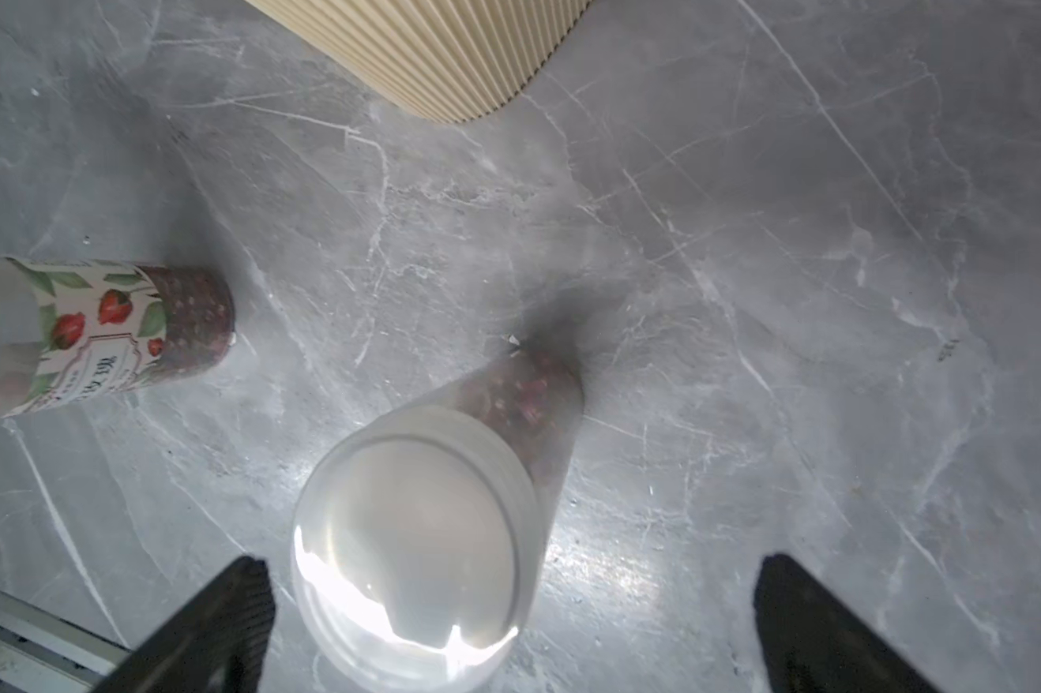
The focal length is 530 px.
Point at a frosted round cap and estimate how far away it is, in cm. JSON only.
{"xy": [418, 517], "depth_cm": 11.7}
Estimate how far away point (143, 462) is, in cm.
33.8
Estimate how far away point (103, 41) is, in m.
0.356
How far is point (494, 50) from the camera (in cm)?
23.0
